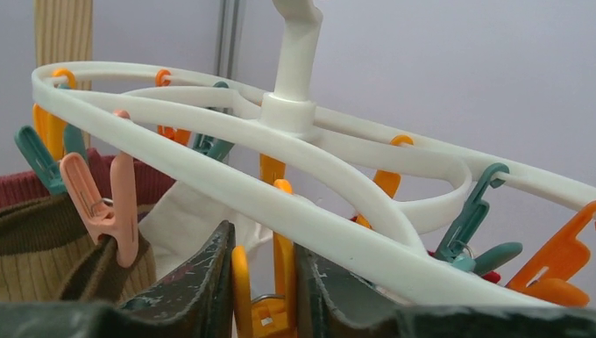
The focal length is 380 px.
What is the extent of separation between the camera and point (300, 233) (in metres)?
0.103

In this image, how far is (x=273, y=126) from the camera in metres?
0.162

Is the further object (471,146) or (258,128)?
(471,146)

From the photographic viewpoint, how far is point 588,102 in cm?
33.7

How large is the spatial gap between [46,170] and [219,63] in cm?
50.7

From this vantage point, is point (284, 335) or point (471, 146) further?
point (471, 146)

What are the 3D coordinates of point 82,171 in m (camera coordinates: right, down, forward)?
(-0.103, 0.001, 0.175)

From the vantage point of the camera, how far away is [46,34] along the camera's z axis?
334mm

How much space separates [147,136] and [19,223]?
112 millimetres

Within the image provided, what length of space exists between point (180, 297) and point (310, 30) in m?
0.112

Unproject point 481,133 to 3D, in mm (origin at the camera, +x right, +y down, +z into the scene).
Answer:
(189, -36, 402)

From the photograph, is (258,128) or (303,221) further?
(258,128)

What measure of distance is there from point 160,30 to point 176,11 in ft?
0.125

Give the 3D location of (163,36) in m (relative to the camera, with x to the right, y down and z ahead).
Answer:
(-0.213, -0.209, 0.591)

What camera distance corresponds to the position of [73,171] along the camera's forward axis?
172 millimetres

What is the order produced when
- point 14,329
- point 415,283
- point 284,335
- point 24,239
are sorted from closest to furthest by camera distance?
point 14,329 < point 415,283 < point 284,335 < point 24,239

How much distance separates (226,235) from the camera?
0.122 meters

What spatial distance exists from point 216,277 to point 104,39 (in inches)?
21.86

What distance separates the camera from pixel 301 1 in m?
0.132

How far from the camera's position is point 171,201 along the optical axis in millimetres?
201

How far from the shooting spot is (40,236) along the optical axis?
0.627 feet

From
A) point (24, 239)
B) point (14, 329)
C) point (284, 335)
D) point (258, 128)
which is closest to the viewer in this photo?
point (14, 329)

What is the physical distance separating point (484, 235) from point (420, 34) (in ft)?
0.769
